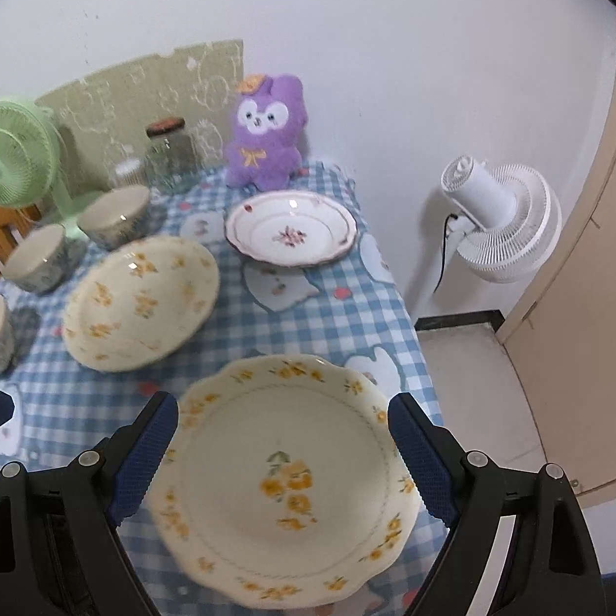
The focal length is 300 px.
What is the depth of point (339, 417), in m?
0.247
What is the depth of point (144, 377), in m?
0.291
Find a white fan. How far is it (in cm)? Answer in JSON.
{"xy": [506, 229], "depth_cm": 47.0}
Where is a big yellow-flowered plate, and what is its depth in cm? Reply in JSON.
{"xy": [152, 293], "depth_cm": 35.6}
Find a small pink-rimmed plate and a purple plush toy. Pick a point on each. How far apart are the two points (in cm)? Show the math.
Small pink-rimmed plate: at (285, 229), depth ~ 42.7 cm
Purple plush toy: at (269, 118), depth ~ 42.4 cm
Gap across the image ~ 20.2 cm
Depth gap = 42.7 - 42.4 = 0.3 cm
Distance = sqrt(gap across the image**2 + depth gap**2) = sqrt(20.2**2 + 0.3**2) = 20.2 cm
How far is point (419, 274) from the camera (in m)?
0.900
